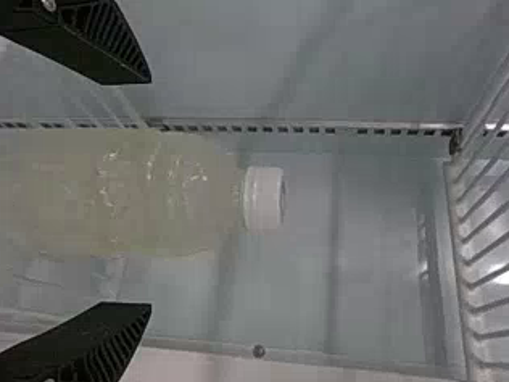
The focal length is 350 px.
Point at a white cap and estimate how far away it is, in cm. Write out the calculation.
Pixel: (263, 179)
Opposite edges: (264, 168), (264, 229)
Apparent size = 229 - 168 = 61 px
Real size ≈ 2.9 cm
Distance = focal length * real size / apparent size = 350 * 2.9 / 61 = 16.6 cm
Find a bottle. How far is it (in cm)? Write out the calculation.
Pixel: (115, 192)
Opposite edges: (138, 131), (138, 253)
Apparent size = 253 - 131 = 122 px
Real size ≈ 5.8 cm
Distance = focal length * real size / apparent size = 350 * 5.8 / 122 = 16.6 cm
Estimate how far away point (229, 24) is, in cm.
22.7
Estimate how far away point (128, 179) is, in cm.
15.1
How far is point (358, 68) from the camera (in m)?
0.248
